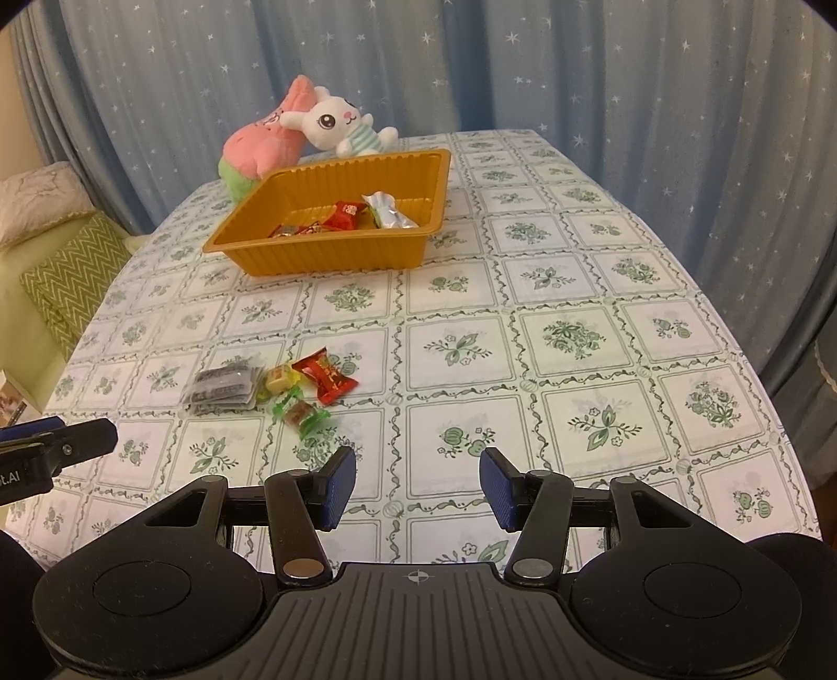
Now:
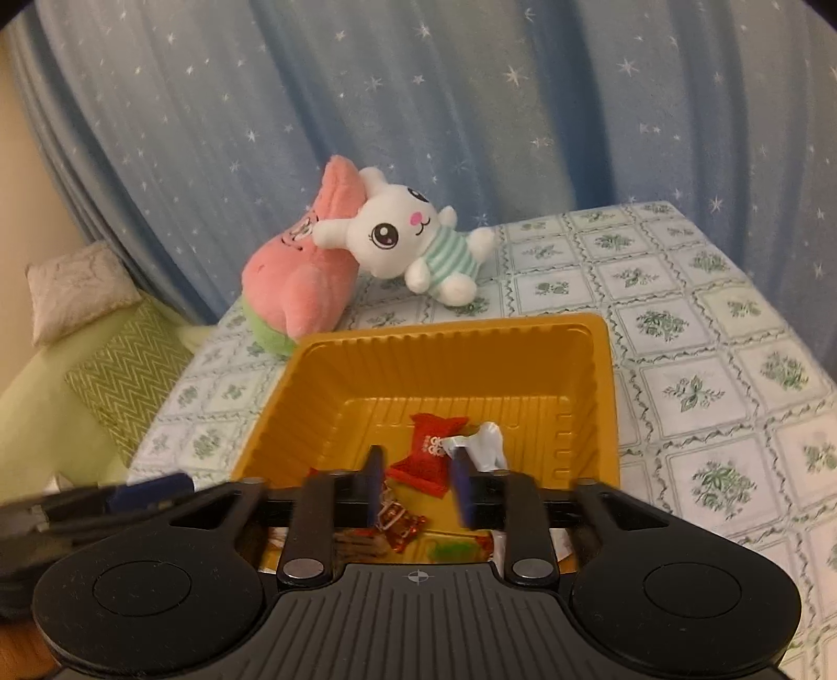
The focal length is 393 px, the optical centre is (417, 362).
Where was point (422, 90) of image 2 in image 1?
[362, 45]
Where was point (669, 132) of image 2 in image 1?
[538, 83]
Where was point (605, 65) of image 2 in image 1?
[496, 36]
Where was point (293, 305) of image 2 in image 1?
[263, 156]
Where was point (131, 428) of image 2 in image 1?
[77, 321]
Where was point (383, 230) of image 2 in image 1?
[326, 118]
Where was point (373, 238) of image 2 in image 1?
[319, 122]
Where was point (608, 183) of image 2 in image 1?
[490, 118]
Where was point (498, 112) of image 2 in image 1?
[412, 62]
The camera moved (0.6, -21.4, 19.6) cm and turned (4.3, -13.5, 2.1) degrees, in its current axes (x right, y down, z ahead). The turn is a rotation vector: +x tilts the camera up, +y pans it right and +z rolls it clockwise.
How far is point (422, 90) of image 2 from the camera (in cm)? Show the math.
Match in image 1: (362, 45)
Lens distortion: too large to triangulate
Depth by eye: about 53.7 cm
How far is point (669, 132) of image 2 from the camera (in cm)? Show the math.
Match in image 1: (538, 83)
Lens distortion: too large to triangulate
Depth by eye: about 42.8 cm
